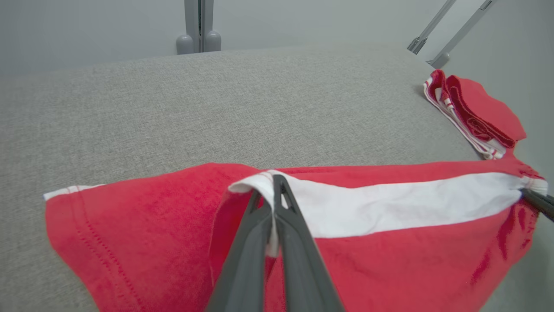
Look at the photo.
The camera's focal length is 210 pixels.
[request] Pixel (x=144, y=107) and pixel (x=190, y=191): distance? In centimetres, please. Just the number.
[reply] 10.4
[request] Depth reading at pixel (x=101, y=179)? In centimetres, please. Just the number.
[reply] 14.3
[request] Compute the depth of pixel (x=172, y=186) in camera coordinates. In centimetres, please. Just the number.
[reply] 14.0
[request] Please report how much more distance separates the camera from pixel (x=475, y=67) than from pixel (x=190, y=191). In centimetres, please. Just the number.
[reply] 65.0
